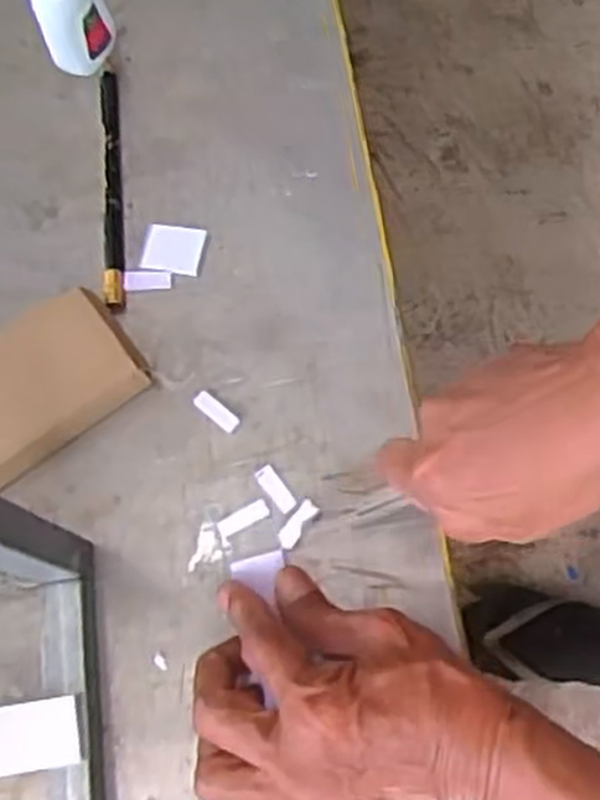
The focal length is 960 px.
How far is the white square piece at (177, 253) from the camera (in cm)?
52.3
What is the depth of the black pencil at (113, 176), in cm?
52.9
